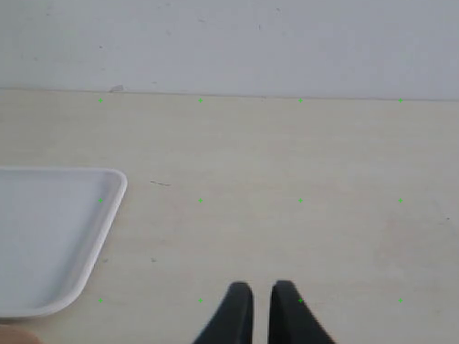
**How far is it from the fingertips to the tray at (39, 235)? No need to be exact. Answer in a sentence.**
The tray at (39, 235) is 0.35 m away.

